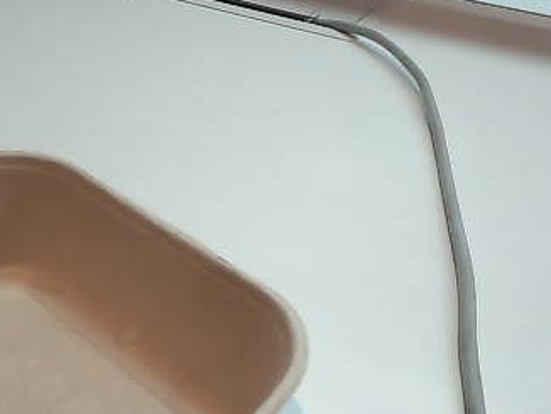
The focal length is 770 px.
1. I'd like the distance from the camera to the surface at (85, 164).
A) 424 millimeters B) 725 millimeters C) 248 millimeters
A
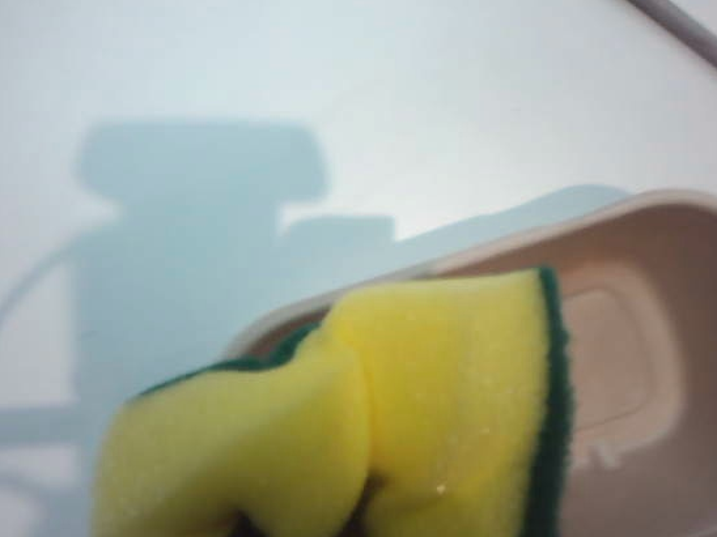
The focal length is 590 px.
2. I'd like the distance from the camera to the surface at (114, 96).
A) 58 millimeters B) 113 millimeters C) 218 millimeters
C
